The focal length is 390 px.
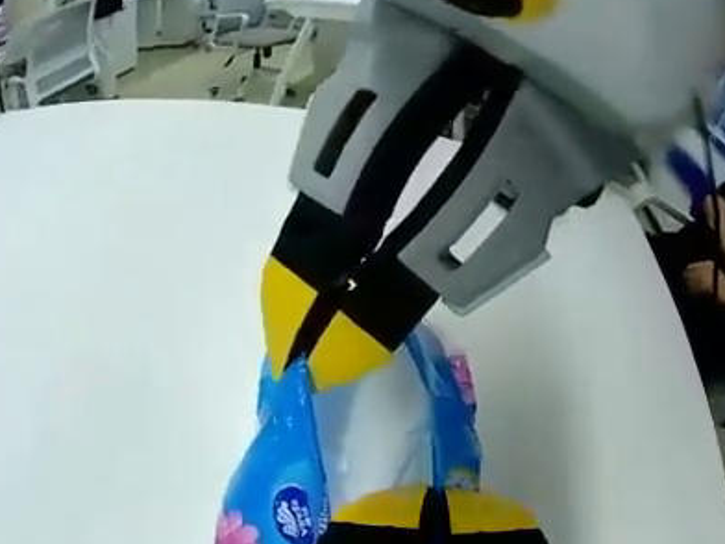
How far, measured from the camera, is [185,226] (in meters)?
0.278

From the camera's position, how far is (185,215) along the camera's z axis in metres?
0.287

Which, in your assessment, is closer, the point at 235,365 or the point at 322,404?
the point at 322,404

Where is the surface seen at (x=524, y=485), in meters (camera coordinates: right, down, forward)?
(0.078, 0.108, 0.163)

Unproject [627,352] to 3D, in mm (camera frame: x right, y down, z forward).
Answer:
(191, 57, 231)

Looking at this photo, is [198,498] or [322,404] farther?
[198,498]

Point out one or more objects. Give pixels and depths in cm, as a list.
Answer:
- tissue pack [313, 463]: 10.6 cm

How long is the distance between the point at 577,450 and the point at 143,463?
0.234 metres

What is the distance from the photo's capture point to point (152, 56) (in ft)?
10.346

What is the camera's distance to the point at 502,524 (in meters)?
0.072

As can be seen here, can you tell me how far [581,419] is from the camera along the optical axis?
0.191 m

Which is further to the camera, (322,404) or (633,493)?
(633,493)

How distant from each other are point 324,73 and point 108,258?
2.588m

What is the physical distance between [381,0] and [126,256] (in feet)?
0.825

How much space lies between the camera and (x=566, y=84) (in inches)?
2.40

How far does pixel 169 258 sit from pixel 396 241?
0.695 ft

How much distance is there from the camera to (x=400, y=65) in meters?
0.087

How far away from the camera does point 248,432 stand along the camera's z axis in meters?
0.176
